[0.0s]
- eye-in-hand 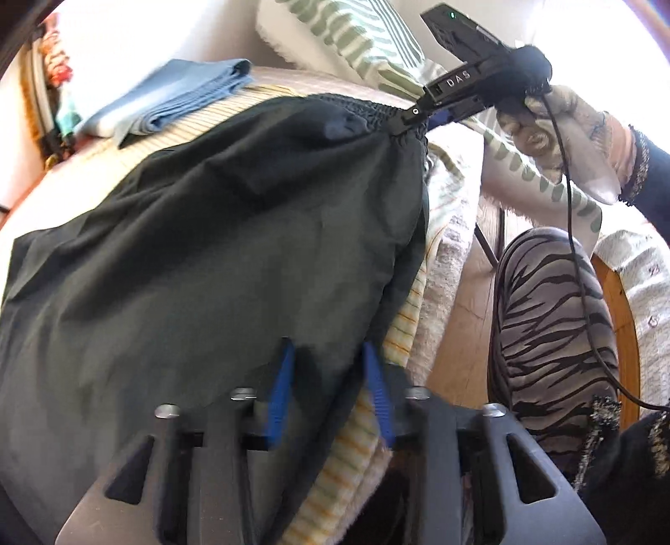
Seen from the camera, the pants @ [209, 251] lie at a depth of 144 mm.
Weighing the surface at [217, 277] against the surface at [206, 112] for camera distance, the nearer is the surface at [217, 277].
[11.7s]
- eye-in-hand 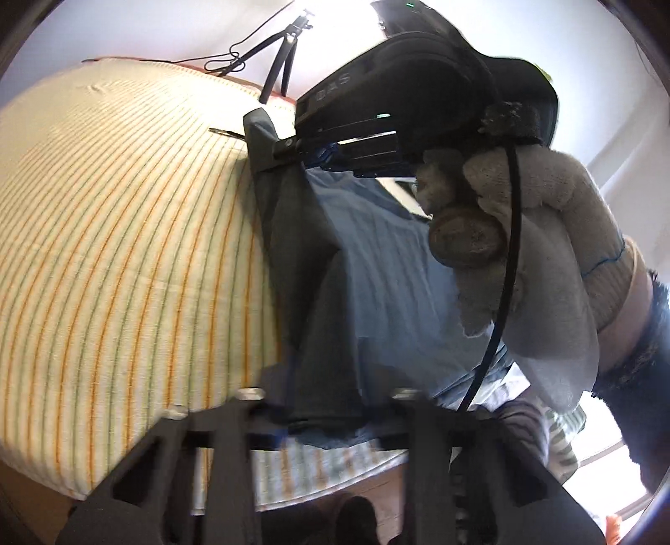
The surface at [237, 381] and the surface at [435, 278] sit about 236 mm from each other.
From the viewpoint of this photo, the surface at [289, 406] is 79 mm away.
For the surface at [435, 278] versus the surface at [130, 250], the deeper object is the surface at [435, 278].
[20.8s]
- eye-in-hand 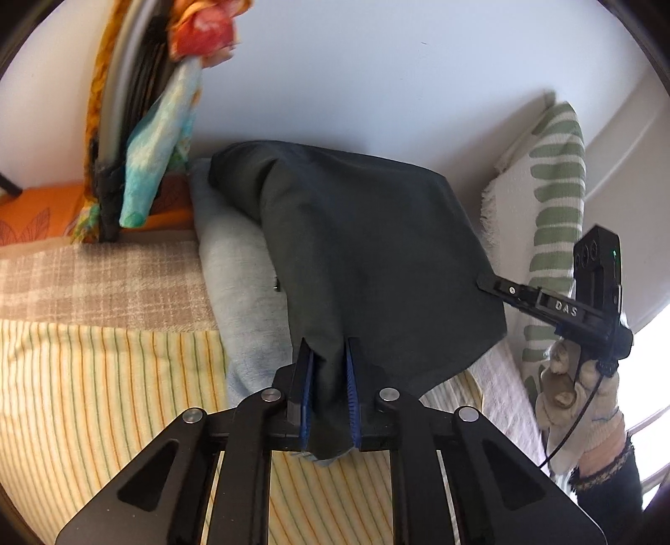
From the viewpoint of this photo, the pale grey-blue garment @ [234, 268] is 170 mm away.
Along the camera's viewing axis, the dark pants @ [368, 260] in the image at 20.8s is 186 mm out.
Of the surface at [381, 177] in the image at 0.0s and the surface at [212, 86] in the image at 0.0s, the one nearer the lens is the surface at [381, 177] in the image at 0.0s.
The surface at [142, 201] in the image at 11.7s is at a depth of 133 mm.
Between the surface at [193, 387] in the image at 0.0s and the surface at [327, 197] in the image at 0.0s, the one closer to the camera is the surface at [193, 387] in the image at 0.0s.
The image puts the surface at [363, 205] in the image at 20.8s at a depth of 213 mm.
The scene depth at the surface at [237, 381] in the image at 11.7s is 114 mm.
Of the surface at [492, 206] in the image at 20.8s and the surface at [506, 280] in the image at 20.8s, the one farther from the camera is the surface at [492, 206] in the image at 20.8s.
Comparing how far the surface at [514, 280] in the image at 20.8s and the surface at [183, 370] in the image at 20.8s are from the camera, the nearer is the surface at [183, 370] in the image at 20.8s.
